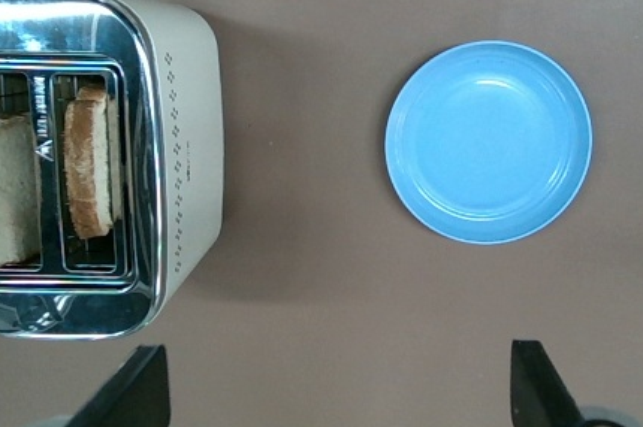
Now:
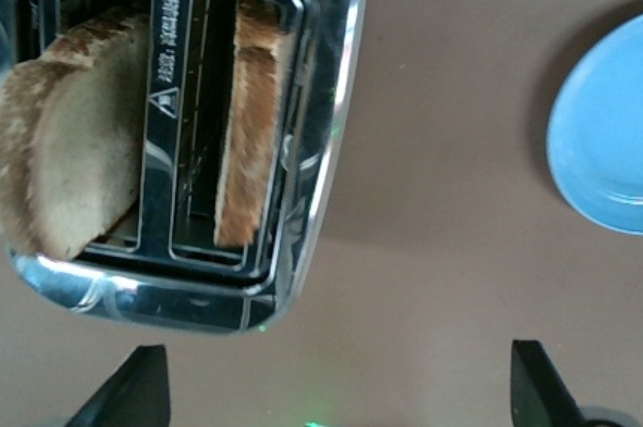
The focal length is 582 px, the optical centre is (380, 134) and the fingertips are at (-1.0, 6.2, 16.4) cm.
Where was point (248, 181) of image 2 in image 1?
[80, 175]
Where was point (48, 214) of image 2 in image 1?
out of view
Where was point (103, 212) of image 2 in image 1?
[17, 244]
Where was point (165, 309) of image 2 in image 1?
[69, 317]
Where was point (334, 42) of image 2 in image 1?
[138, 91]
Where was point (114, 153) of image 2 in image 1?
[23, 201]
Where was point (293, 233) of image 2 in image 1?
[146, 235]
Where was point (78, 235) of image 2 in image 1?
out of view
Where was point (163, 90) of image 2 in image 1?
[43, 143]
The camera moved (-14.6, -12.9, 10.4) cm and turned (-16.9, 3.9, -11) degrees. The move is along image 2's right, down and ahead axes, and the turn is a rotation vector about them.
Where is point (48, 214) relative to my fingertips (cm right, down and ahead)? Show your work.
Same point in image 1: out of view, so can't triangulate
Depth by eye ≈ 23.0 cm
Right of the camera ≈ -13.3 cm
Down from the camera ≈ 3.2 cm
Offset = (right, down, depth) - fingertips = (-13.3, 3.2, 23.0) - (-1.0, 6.2, 16.4) = (-12.3, -3.0, 6.6) cm
If I closed now, would that point be between the fingertips? no
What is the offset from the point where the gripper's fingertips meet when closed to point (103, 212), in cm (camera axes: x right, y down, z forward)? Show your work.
Same point in image 1: (17, 244)
Lens distortion: small
Without the rotation = (17, 244) rotated by (16.9, -3.9, 11) degrees = (-41, -6)
Parallax in y = -6 - 212 = -218 px
Pixels from centre = -6 - 134 = -140 px
Depth = (focal length * move down - pixels from centre * move ahead) / parallax = (582 * (-12.9) - (-140) * 10.4) / (-218) = (-7507.8 - (-1456)) / (-218) = -6051.8 / (-218) = 27.8 cm
Right of the camera = (x - centre x) * depth / focal length = (103 - 380) * 27.8 / 582 = -13.2 cm
Down from the camera = (y - centre y) * depth / focal length = (212 - 134) * 27.8 / 582 = 3.7 cm
Offset = (right, down, depth) - fingertips = (-13.2, 3.7, 27.8) - (-1.0, 6.2, 16.4) = (-12.2, -2.5, 11.4) cm
If I closed now, would that point be between the fingertips? no
